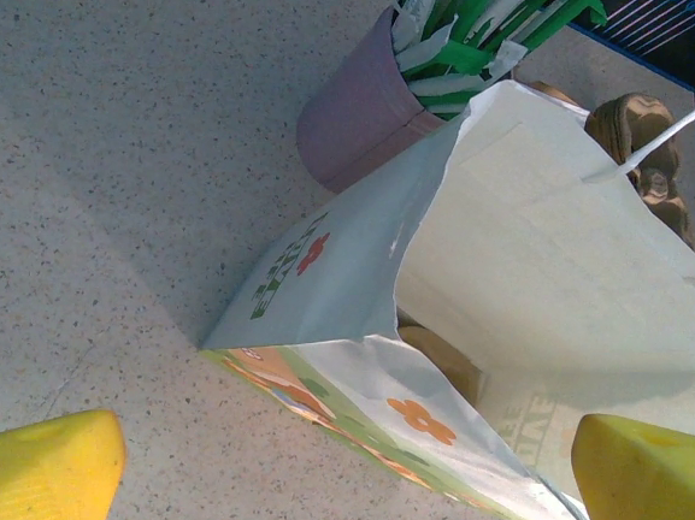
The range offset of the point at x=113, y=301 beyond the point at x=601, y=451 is 9.8 inches.
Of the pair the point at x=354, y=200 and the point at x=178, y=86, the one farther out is the point at x=178, y=86.
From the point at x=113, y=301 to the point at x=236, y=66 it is 8.8 inches.
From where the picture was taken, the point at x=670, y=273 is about 8.6 inches away.
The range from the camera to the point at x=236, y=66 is 16.1 inches.
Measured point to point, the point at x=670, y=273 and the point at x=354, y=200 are 6.0 inches apart.
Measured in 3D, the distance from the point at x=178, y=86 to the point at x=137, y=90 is 1.3 inches.
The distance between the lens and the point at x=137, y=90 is 14.4 inches.
